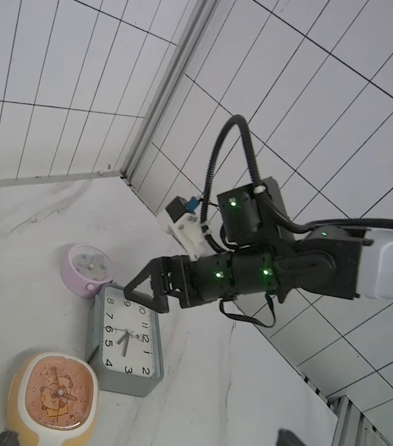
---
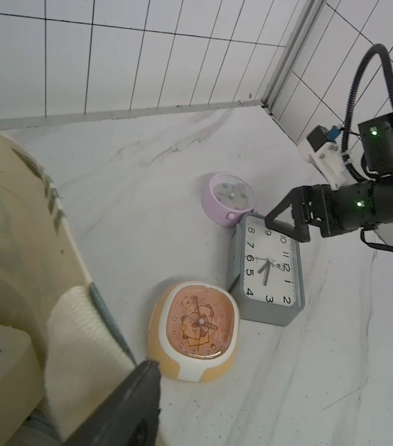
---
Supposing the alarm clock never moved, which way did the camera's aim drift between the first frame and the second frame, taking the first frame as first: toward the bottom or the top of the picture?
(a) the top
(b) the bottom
(b) the bottom
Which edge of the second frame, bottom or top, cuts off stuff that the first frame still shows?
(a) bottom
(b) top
(b) top
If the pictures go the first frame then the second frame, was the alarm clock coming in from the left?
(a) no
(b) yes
(b) yes
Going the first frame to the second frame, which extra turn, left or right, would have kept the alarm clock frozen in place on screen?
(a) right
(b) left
(a) right
